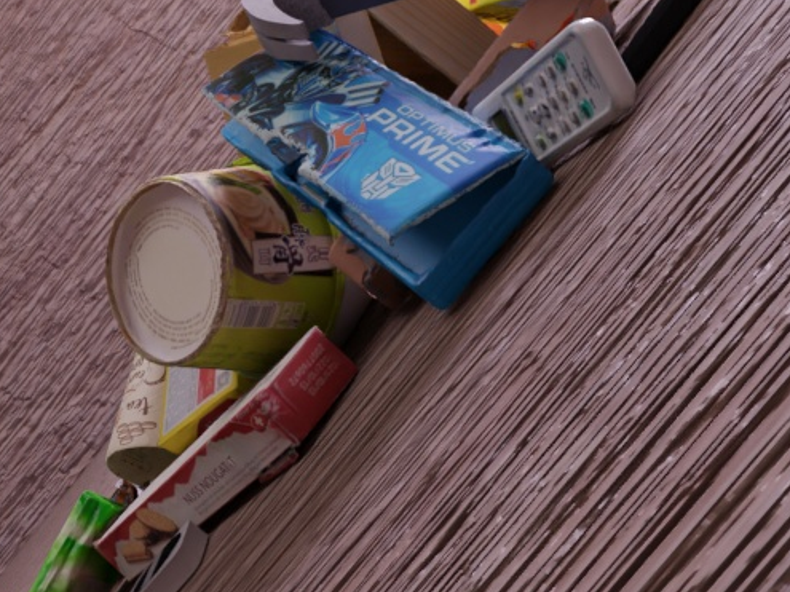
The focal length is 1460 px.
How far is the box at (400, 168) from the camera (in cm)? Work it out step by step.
Edge pixels: (249, 55), (495, 253)
True size ≈ 17.5 cm
Apparent size = √((495 − 249)² + (253 − 55)²) = 316 px
Depth = focal length × true size ÷ apparent size = 1460 × 17.5 ÷ 316 = 80.9 cm
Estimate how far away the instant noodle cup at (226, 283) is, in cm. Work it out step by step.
Edge pixels: (106, 278), (346, 278)
True size ≈ 15.2 cm
Apparent size = 346 − 106 = 240 px
Depth = focal length × true size ÷ apparent size = 1460 × 15.2 ÷ 240 = 92.5 cm
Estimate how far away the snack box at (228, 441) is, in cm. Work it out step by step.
Edge pixels: (118, 573), (345, 355)
True size ≈ 20.3 cm
Apparent size = √((345 − 118)² + (573 − 355)²) = 315 px
Depth = focal length × true size ÷ apparent size = 1460 × 20.3 ÷ 315 = 94.1 cm
